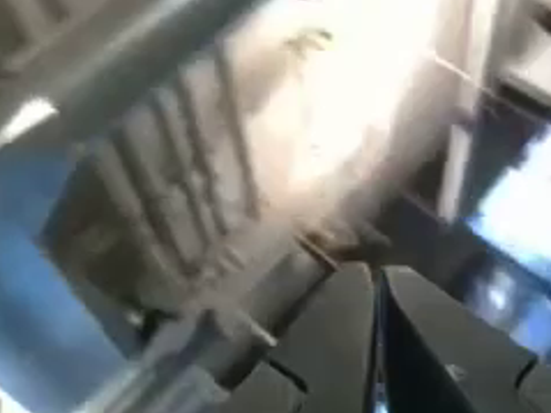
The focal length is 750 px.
Of the spot at pixel x=17, y=70 and the spot at pixel x=169, y=211, the one nearer the lens is the spot at pixel x=17, y=70.
The direct distance between the spot at pixel x=508, y=5 and the spot at pixel x=432, y=178 works out to 1.2 metres.
Looking at the spot at pixel x=70, y=151 and the spot at pixel x=432, y=178, what sits nearer the lens is the spot at pixel x=70, y=151.
Between the spot at pixel x=68, y=319 and the spot at pixel x=462, y=231, the lens is nearest to the spot at pixel x=68, y=319.
Looking through the camera, the spot at pixel x=508, y=5 is about 4.2 metres away.
The 3D distance between the spot at pixel x=68, y=319 and the spot at pixel x=70, y=151 comes to 0.7 metres.
Between the spot at pixel x=462, y=231 and the spot at pixel x=17, y=70, the distance is 3.0 metres.
